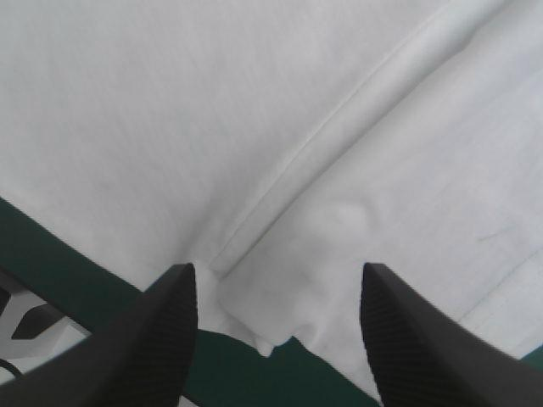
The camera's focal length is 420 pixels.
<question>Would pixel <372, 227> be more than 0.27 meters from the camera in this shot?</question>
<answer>no</answer>
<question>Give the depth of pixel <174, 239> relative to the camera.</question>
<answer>Looks like 0.171 meters.</answer>
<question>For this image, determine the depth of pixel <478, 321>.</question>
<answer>That's 0.160 meters.</answer>
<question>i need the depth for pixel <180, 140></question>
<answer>It's 0.159 meters away.</answer>
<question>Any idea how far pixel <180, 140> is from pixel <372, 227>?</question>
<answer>Around 0.079 meters, point to point.</answer>
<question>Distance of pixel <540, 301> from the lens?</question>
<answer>Roughly 0.154 meters from the viewpoint.</answer>
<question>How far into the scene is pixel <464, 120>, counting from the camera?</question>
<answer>It's roughly 0.142 meters from the lens.</answer>
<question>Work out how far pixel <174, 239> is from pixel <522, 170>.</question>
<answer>My estimate is 0.130 meters.</answer>
